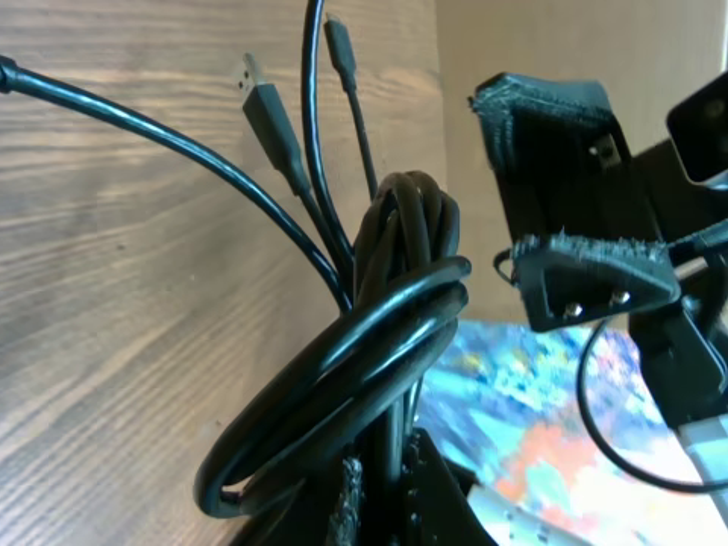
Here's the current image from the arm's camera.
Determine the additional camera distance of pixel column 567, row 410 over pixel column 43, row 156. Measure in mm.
692 mm
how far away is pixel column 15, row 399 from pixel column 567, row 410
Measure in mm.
937 mm
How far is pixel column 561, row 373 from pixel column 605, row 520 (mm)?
349 mm
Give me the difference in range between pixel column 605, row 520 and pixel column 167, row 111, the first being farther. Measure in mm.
658 mm
